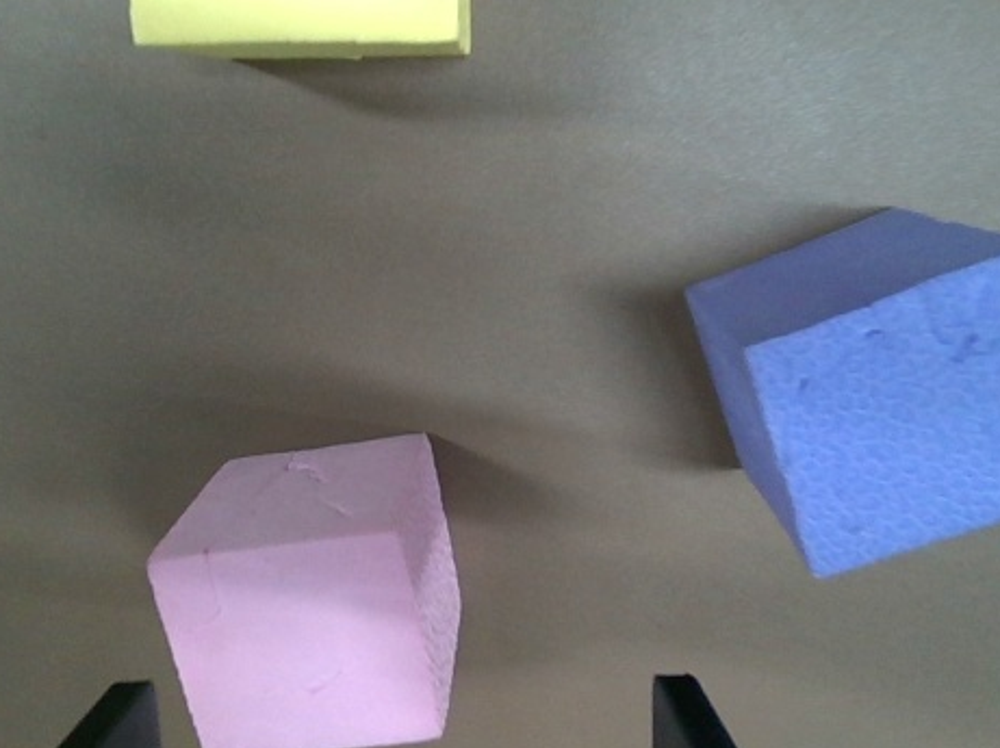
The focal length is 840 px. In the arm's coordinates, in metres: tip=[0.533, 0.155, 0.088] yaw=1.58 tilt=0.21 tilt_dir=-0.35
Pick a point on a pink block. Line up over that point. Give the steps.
Pink block: pixel (306, 579)
Spot straight below the gripper: (428, 580)
Offset right in the picture ≈ -0.027 m
Offset up in the picture ≈ 0.004 m
Picture right, in the arm's axes = (cos(yaw), sin(yaw)) = (cos(1.58), sin(1.58)) = (-0.009, 1.000)
Picture up, in the arm's axes = (-sin(yaw), cos(yaw)) = (-1.000, -0.009)
Move = offset right × picture right + offset up × picture up = -0.027 × (-0.009, 1.000) + 0.004 × (-1.000, -0.009) = (-0.004, -0.027) m
Goal = tip + move = (0.533, 0.155) + (-0.004, -0.027) = (0.529, 0.128) m
Distance to move = √((-0.004)² + (-0.027)²) = 0.027 m
Lined up to begin with (within 0.02 m)? 0.027 ≥ 0.02, so no
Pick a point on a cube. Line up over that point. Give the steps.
Cube: pixel (888, 369)
Spot straight below the gripper: (428, 580)
Offset right in the picture ≈ 0.098 m
Offset up in the picture ≈ 0.056 m
Picture right, in the arm's axes = (cos(yaw), sin(yaw)) = (cos(1.58), sin(1.58)) = (-0.009, 1.000)
Picture up, in the arm's axes = (-sin(yaw), cos(yaw)) = (-1.000, -0.009)
Move = offset right × picture right + offset up × picture up = 0.098 × (-0.009, 1.000) + 0.056 × (-1.000, -0.009) = (-0.057, 0.097) m
Goal = tip + move = (0.533, 0.155) + (-0.057, 0.097) = (0.476, 0.252) m
Distance to move = √((-0.057)² + 0.097²) = 0.113 m
Lined up to begin with (within 0.02 m)? 0.113 ≥ 0.02, so no
